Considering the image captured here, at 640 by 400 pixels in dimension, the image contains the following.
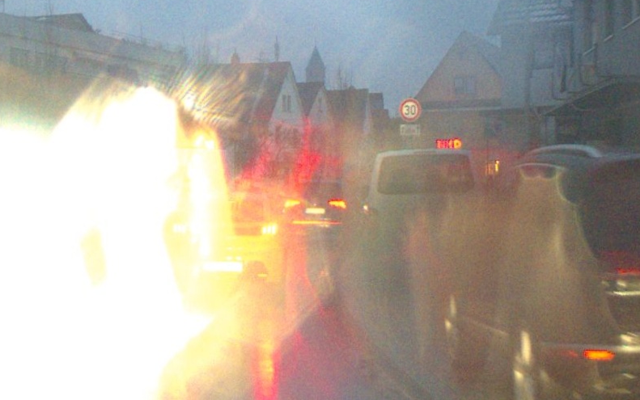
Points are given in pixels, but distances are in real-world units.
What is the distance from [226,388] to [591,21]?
2039 cm

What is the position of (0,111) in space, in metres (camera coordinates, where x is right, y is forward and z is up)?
(-16.91, 68.27, 4.49)

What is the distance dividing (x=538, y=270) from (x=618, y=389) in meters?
0.82

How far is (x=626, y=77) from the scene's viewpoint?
29797mm

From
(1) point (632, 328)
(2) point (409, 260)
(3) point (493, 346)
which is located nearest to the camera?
(1) point (632, 328)

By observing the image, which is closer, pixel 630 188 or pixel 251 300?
pixel 630 188

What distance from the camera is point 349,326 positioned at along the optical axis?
14266 mm

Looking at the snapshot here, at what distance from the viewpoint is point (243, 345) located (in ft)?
57.2

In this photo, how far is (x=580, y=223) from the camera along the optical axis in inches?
296

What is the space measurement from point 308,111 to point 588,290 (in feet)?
93.5

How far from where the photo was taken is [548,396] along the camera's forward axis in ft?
26.1

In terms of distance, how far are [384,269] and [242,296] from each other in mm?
2888

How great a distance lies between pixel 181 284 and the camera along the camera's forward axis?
1743cm

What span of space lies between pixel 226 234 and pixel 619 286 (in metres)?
10.5

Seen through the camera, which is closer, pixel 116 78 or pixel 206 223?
pixel 206 223

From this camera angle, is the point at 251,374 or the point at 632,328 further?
the point at 251,374

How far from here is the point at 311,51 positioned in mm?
35578

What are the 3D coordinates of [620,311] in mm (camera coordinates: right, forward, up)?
(1665, 7370, -591)

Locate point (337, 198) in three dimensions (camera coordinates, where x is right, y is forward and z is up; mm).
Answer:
(444, 33959, 34)

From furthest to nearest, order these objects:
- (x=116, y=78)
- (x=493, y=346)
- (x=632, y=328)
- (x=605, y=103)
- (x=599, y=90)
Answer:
(x=116, y=78) > (x=605, y=103) > (x=599, y=90) > (x=493, y=346) > (x=632, y=328)

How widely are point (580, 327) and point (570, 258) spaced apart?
38cm

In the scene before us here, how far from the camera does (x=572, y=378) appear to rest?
7.48 metres

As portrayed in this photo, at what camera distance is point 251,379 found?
1738 centimetres
